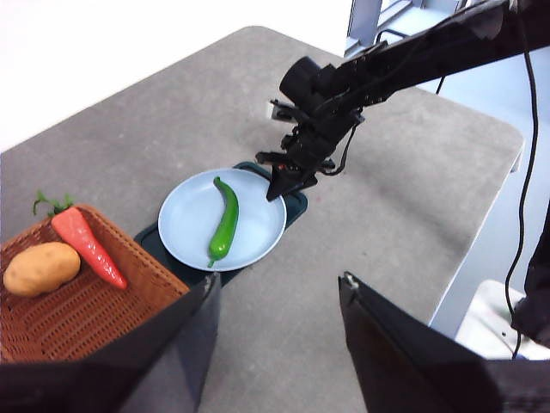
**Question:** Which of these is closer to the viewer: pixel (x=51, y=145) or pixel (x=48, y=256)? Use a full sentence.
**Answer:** Between pixel (x=48, y=256) and pixel (x=51, y=145), the nearer to the camera turns out to be pixel (x=48, y=256).

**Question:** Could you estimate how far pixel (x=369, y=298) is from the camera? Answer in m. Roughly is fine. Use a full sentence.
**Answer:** Pixel (x=369, y=298) has a depth from the camera of 0.11 meters.

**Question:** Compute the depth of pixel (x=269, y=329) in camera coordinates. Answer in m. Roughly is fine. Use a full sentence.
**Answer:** Pixel (x=269, y=329) sits 0.53 meters from the camera.

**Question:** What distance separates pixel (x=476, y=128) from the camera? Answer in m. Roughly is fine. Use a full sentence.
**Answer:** Relative to the camera, pixel (x=476, y=128) sits at a depth of 0.86 meters.

